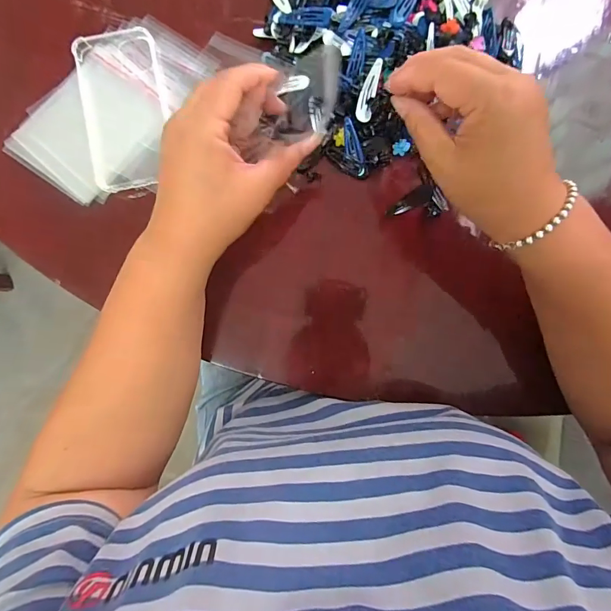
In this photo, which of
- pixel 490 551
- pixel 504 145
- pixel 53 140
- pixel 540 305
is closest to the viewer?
pixel 490 551

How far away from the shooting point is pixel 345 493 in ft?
0.733

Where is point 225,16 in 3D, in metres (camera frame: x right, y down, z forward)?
(-0.069, -0.253, 0.322)

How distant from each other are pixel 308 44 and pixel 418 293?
25.7 centimetres

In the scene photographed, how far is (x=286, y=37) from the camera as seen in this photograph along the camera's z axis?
30.5 centimetres

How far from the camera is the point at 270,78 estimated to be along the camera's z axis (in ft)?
0.798

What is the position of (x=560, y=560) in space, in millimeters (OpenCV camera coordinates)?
(108, 107, 171)

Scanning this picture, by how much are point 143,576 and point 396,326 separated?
1.005ft

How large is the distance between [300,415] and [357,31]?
12.25 inches

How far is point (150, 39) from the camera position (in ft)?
1.035

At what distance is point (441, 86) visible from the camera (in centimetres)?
20.9

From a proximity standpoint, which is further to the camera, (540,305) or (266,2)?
(266,2)

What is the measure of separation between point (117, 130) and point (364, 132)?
0.207 metres

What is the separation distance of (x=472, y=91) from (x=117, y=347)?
0.279 metres

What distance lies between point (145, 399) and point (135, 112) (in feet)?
0.771

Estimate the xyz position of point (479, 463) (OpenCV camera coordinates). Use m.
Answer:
(0.096, 0.085, 0.219)

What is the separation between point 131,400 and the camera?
0.297 meters

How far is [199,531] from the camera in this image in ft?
0.707

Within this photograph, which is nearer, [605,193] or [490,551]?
[490,551]

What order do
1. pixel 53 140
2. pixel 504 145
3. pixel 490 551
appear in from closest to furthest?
pixel 490 551 → pixel 504 145 → pixel 53 140

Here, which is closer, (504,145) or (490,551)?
(490,551)

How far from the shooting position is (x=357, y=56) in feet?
0.975

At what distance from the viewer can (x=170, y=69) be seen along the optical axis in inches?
12.67
